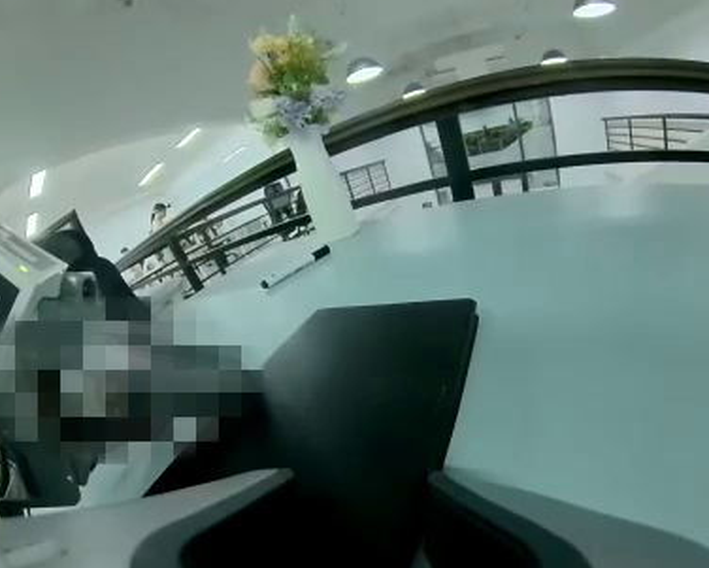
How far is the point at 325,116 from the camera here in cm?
54.3

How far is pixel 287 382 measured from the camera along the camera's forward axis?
15.1 cm

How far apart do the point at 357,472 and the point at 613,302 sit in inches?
8.16

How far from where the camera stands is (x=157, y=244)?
1504mm

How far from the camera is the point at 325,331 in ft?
0.620

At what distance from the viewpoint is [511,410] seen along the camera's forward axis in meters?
0.118

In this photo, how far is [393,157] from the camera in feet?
23.070

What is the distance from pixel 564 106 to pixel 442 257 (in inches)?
292.83

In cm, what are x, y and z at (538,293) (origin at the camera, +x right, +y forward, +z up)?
(14.7, 20.6, -0.3)

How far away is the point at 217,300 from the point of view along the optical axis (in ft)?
1.693

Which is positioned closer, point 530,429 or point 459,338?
point 530,429

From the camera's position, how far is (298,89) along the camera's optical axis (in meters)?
0.486

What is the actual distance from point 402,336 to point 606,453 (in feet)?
0.372

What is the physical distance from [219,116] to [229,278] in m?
3.879

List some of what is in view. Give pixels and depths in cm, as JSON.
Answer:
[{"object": "notebook", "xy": [372, 385], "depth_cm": 13.2}]

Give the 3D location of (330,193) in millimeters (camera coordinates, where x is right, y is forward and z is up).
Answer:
(-49, 591, 188)

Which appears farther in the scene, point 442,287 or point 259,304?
point 259,304

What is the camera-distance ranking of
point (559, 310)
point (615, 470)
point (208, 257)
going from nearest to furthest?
point (615, 470)
point (559, 310)
point (208, 257)
